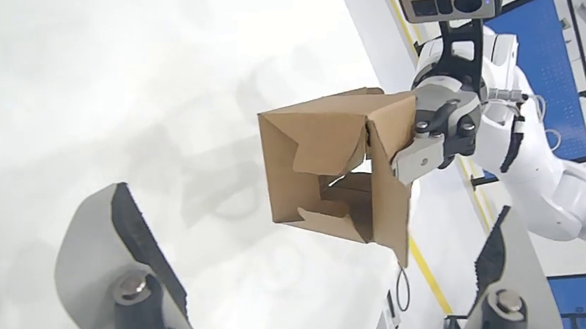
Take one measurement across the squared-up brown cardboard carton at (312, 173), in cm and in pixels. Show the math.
Actual span ≈ 8.9 cm
Endpoints: (265, 171), (397, 177)
Span in the image = sqrt((397 - 265)^2 + (177 - 171)^2) = 132 px
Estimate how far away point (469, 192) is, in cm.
319.5
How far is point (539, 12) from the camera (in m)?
2.394
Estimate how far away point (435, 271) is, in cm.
224.0
